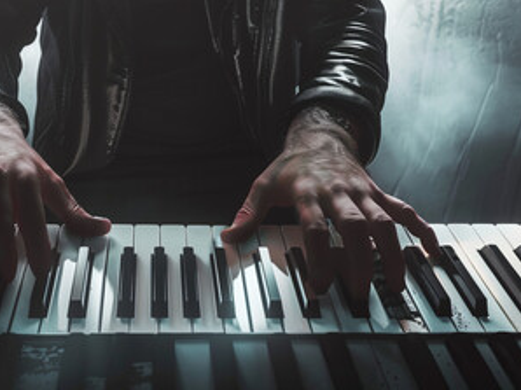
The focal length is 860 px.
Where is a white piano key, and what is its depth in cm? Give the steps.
Location: (173, 280)
Edge pixels: (172, 226), (175, 333)
Span in the image = √((175 − 172)² + (333 − 226)²) = 107 px
True span ≈ 12.3 cm
Depth = focal length × true span / span in the image = 860 × 12.3 / 107 = 98.9 cm
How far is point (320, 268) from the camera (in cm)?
90.3
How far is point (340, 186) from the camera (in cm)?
98.6
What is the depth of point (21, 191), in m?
0.97
